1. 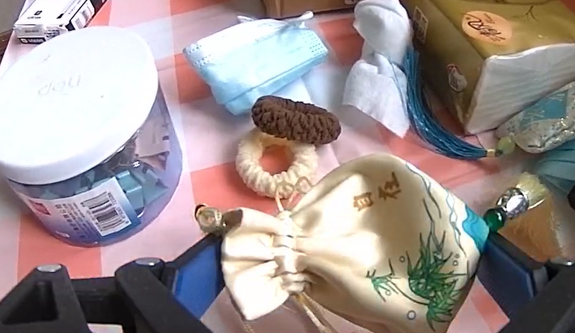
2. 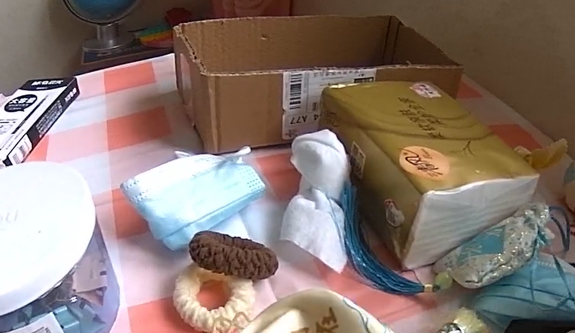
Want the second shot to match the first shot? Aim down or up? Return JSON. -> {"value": "down"}
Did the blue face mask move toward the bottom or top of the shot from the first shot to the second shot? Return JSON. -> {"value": "bottom"}
